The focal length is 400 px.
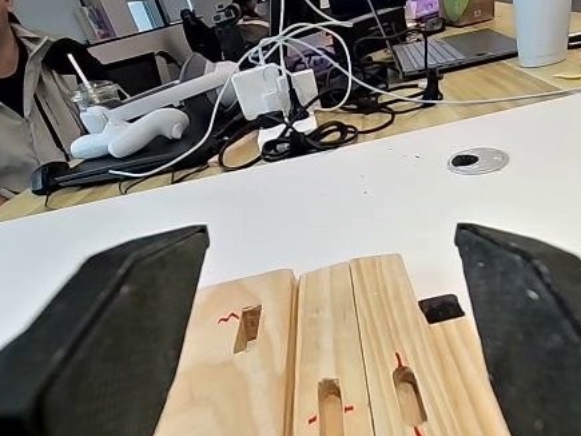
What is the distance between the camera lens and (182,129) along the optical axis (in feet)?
2.32

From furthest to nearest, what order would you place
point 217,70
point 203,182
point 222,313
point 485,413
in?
point 217,70
point 203,182
point 222,313
point 485,413

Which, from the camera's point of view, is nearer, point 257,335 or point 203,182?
point 257,335

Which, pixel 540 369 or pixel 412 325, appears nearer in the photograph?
pixel 540 369

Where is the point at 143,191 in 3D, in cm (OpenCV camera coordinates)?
(-19.9, -3.6, 57.7)

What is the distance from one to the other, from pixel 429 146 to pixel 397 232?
171 mm

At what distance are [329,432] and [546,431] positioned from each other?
134 millimetres

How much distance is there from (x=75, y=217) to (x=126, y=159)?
150 mm

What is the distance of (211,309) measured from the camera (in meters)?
0.26

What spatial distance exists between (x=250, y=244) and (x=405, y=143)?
0.755ft

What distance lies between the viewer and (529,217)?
288 millimetres

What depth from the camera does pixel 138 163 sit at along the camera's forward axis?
0.66 m

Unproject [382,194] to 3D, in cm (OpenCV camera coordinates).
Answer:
(8.9, -2.3, 38.2)

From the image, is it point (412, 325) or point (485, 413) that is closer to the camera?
point (485, 413)

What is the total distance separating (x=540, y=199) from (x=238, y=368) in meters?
0.26

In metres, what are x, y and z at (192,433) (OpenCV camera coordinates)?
(-0.043, 0.097, 0.190)

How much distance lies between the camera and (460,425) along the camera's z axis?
0.528 feet

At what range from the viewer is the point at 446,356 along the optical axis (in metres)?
0.19

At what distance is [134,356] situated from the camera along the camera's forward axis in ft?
0.23

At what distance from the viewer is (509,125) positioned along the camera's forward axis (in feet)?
1.43

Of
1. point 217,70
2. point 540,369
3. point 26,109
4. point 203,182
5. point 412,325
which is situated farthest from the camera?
point 26,109

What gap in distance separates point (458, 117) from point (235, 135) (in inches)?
14.17

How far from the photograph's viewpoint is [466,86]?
2.063ft
